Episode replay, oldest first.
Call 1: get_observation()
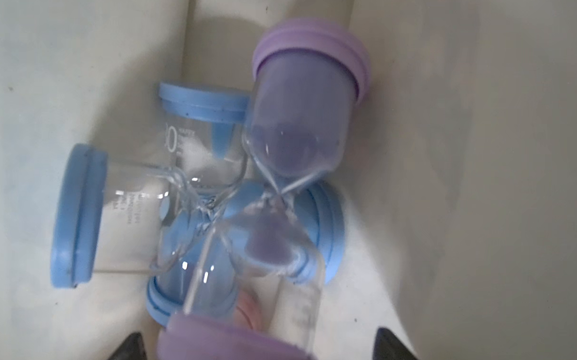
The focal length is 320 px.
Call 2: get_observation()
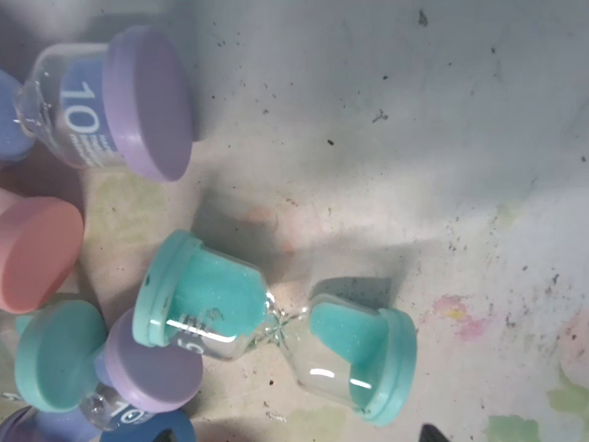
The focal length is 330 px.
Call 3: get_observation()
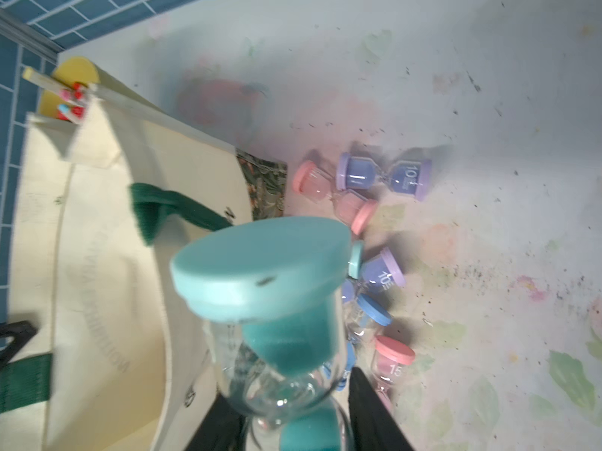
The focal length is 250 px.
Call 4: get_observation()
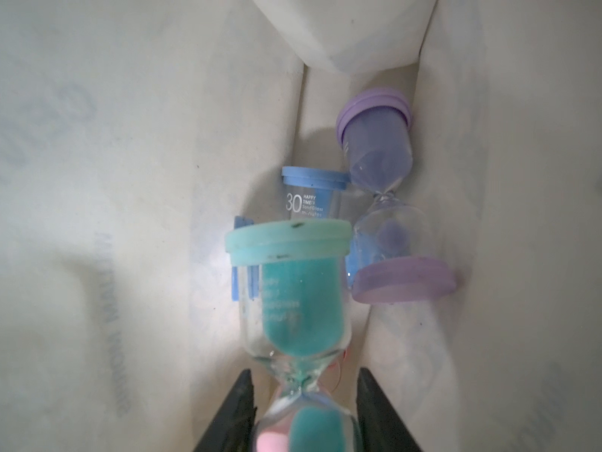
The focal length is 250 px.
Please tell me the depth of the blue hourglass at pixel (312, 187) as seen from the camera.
Roughly 0.148 meters.
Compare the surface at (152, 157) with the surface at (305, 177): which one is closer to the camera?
The surface at (152, 157).
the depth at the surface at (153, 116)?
Roughly 0.097 meters.
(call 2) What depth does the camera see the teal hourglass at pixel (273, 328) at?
Roughly 0.160 meters.
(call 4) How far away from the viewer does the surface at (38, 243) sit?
Roughly 0.085 meters.
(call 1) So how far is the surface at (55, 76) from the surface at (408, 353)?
Roughly 0.132 meters.
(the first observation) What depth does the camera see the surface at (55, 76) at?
Roughly 0.098 meters.
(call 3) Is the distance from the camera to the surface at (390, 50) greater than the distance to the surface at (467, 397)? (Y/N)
Y.
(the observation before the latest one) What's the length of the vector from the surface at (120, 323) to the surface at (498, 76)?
Roughly 0.518 meters.
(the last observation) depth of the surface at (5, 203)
Roughly 0.077 meters.
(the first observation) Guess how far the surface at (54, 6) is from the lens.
Roughly 0.095 meters.
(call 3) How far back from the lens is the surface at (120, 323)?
Roughly 0.294 meters.
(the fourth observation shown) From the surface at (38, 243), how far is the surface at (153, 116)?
Roughly 0.057 meters.
